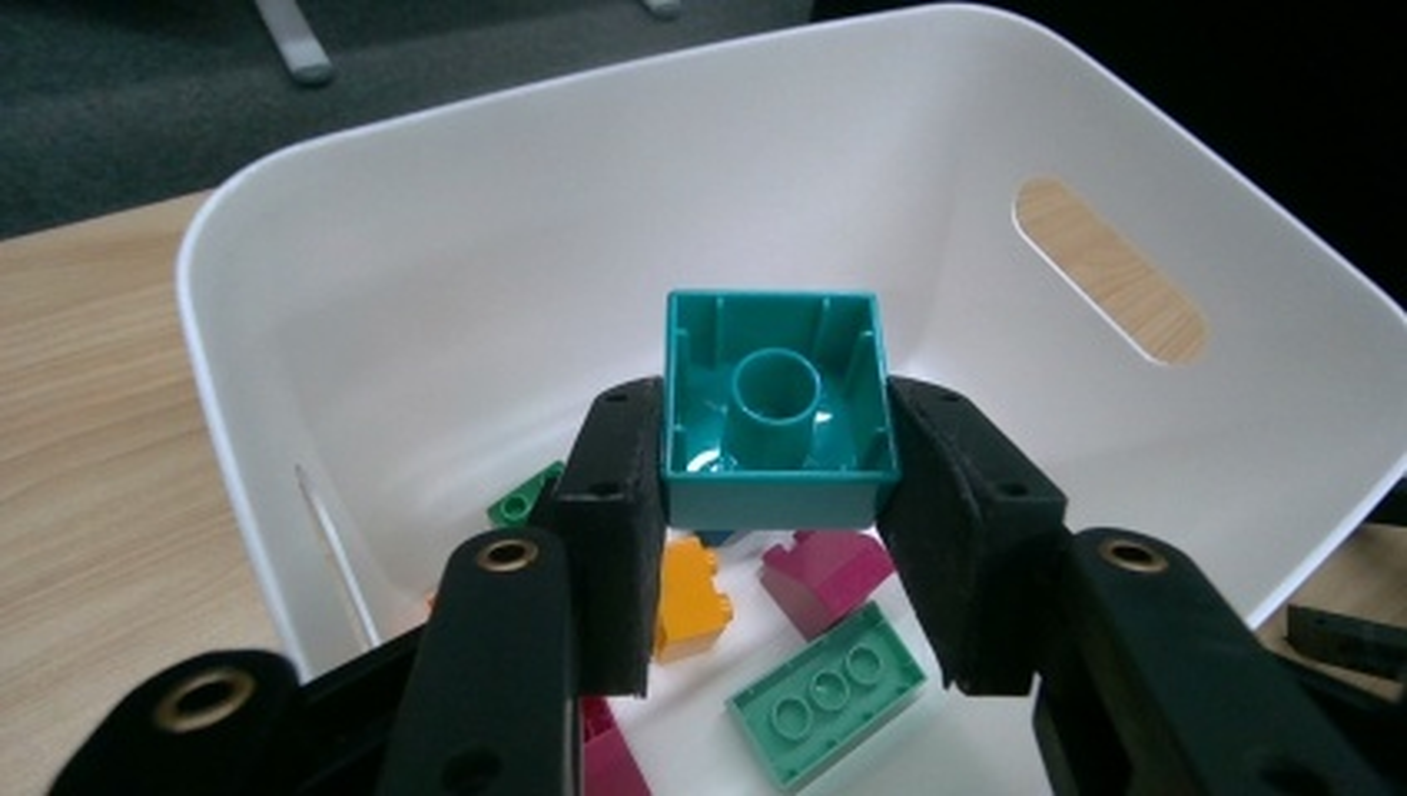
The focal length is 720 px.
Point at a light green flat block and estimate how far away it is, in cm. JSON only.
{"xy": [824, 691], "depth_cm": 23.9}
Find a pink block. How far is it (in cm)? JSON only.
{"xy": [824, 582], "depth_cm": 23.7}
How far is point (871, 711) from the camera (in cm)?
23.6
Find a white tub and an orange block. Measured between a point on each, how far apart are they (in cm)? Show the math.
White tub: at (413, 250), depth ≈ 18.9 cm
Orange block: at (691, 598), depth ≈ 22.0 cm
Difference across the image ≈ 12.4 cm
Depth difference = 22.0 − 18.9 = 3.1 cm
Distance = √(difference across the image² + depth difference²) = √(12.4² + 3.1²) = 12.8 cm
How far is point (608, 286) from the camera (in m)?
0.249
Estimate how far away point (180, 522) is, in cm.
25.0
